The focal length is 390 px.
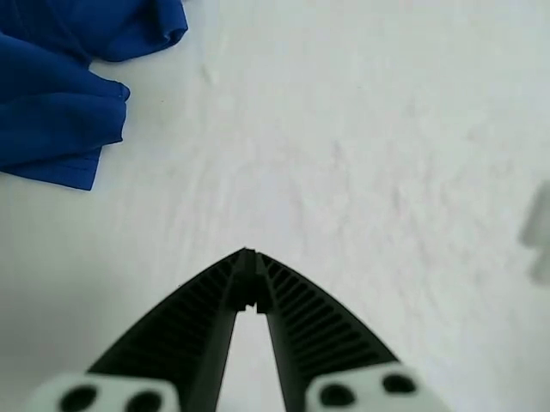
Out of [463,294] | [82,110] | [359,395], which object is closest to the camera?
[359,395]

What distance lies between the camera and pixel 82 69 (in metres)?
0.190

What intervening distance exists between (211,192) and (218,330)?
13.4 centimetres

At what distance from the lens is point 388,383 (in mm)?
77

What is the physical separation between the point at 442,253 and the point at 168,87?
0.183 metres

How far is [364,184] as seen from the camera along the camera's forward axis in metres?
0.222

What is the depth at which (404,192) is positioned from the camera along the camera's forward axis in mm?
222

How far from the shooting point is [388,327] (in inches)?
9.21

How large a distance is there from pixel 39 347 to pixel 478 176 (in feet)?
0.918

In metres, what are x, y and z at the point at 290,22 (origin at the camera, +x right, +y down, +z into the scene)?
(0.009, -0.099, 0.211)

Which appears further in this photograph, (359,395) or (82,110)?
(82,110)

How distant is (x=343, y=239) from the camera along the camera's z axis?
8.92 inches

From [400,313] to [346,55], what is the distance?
0.500ft

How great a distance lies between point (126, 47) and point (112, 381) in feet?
0.597

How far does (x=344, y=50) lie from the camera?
21.2 centimetres

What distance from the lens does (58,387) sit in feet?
0.237

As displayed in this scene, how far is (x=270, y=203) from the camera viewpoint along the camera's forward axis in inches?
8.84

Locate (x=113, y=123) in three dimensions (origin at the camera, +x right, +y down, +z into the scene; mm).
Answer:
(-81, -42, 195)

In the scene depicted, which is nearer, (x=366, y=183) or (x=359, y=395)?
(x=359, y=395)

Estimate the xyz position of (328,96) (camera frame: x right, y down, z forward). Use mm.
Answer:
(30, -61, 216)

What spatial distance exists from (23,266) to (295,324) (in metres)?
0.204

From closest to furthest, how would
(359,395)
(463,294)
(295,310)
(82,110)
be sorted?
(359,395), (295,310), (82,110), (463,294)

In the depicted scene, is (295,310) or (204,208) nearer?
(295,310)
